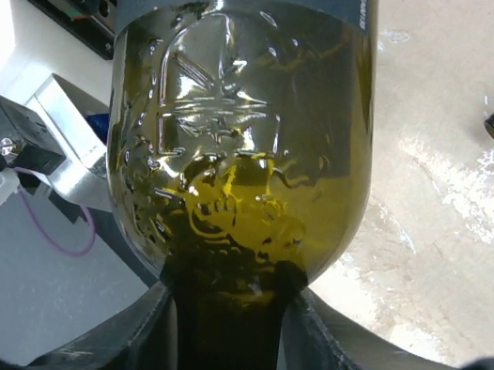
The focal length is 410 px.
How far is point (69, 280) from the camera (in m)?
0.64
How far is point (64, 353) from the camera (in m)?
0.07
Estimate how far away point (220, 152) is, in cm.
9.7
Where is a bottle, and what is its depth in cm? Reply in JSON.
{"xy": [240, 145], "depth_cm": 9.7}
